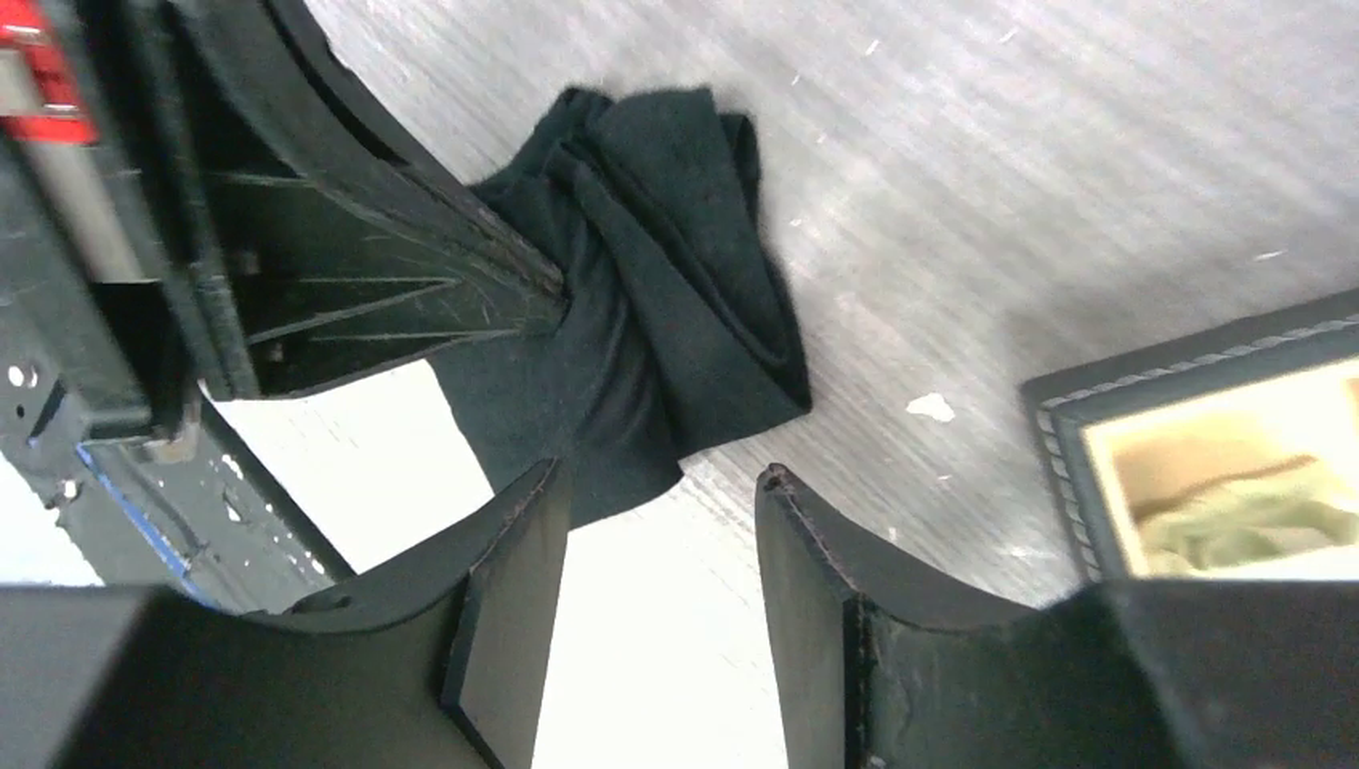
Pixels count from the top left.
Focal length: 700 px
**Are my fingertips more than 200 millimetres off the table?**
No.

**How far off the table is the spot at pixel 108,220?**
It's 131 millimetres up.

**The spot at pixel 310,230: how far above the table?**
Its height is 90 millimetres.

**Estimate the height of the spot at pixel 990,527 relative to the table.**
It's 0 millimetres up.

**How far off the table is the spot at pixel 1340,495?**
It's 20 millimetres up.

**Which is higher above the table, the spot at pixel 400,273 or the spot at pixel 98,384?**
The spot at pixel 98,384 is higher.

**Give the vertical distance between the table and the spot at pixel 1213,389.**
Its height is 49 millimetres.

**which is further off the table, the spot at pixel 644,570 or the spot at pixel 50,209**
It's the spot at pixel 50,209.

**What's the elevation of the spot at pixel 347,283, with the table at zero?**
Its height is 77 millimetres.

